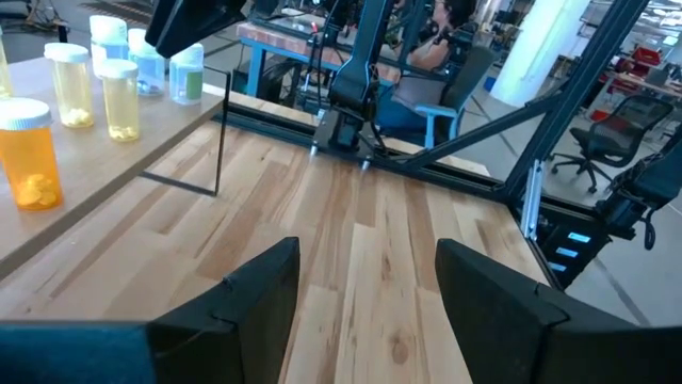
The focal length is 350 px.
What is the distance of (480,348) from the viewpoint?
81mm

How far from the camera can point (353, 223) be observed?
0.535m

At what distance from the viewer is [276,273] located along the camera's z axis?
7.8 cm

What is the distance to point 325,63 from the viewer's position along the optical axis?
157.3 centimetres

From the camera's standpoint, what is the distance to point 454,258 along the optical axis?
9.3 centimetres

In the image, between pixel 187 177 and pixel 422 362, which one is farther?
pixel 187 177

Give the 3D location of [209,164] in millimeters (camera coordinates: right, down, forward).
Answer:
(-219, -49, 565)

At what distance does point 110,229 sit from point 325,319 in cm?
27.1

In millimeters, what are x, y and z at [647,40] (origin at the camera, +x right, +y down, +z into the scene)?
(3670, -1865, 4125)

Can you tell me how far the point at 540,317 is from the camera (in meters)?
0.062

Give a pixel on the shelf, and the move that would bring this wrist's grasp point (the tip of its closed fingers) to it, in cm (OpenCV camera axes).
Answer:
[160, 126], offset (-18.5, -8.5, 22.0)

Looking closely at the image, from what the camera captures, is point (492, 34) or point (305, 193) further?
point (492, 34)

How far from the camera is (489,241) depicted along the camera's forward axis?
0.597 meters

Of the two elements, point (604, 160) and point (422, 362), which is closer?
point (422, 362)

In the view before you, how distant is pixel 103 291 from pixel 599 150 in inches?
162.18

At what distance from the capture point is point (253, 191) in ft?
1.757

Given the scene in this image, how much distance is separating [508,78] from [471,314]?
5.019 metres

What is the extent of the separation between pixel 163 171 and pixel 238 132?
7.86 inches
